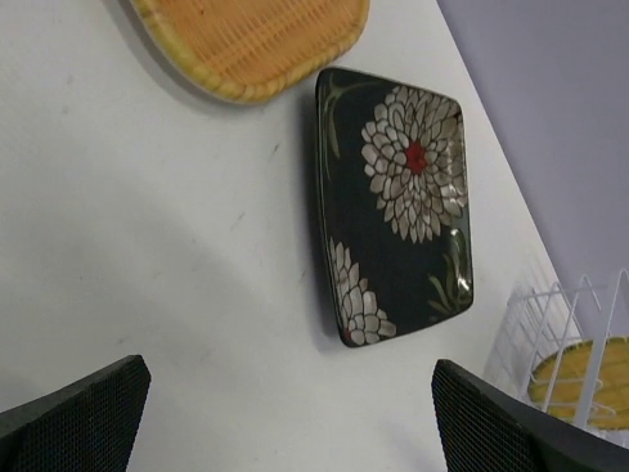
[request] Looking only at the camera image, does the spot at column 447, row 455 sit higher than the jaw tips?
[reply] no
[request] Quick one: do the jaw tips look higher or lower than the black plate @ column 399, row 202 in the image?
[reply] lower
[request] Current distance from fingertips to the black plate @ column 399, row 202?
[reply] about 0.295 m
